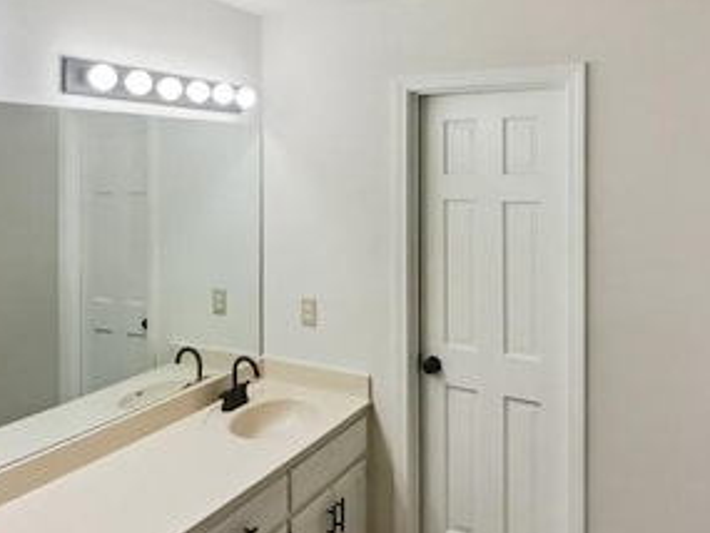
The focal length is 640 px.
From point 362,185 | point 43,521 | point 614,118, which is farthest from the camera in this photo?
point 362,185

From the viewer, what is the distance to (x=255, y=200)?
2776 millimetres

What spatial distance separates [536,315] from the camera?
2467mm

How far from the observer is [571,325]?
2.30 meters

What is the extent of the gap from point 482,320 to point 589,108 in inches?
35.4

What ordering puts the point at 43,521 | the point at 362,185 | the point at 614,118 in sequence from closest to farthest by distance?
the point at 43,521, the point at 614,118, the point at 362,185

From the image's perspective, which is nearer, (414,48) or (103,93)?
(103,93)

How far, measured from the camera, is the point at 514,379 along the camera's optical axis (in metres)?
2.55

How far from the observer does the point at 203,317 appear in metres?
2.73

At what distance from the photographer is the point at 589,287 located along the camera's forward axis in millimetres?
2246

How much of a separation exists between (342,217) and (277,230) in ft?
1.04

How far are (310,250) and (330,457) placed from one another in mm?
793

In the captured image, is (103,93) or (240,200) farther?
(240,200)

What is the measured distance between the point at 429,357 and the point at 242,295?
82 cm

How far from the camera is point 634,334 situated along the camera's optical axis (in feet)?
7.27

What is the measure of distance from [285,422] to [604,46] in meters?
1.82

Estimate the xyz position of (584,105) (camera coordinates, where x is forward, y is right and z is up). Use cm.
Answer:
(214, 77, 56)

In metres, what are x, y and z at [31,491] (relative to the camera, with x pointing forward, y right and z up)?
(1.95, -0.94, -0.63)

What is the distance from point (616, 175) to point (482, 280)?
2.13 feet

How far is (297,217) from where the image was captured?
273cm

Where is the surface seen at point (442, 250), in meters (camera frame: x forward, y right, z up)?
(2.59, 0.34, 0.09)

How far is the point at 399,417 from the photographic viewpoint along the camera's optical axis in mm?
2672
